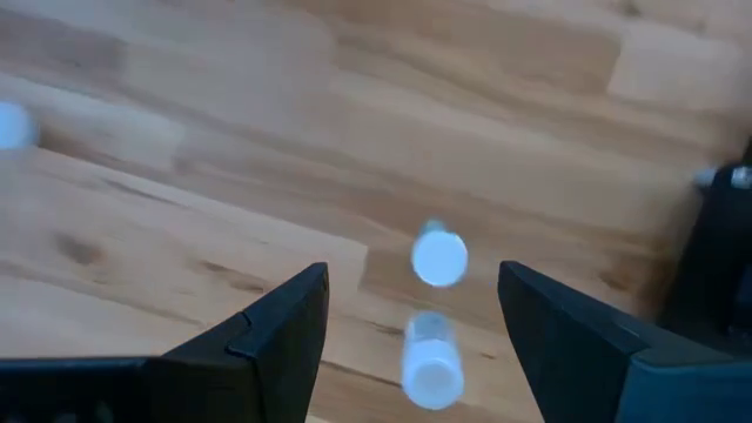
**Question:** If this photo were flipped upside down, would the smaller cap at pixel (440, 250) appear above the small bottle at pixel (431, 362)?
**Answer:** No.

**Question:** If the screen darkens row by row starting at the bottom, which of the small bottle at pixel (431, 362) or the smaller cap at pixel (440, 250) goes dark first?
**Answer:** The small bottle.

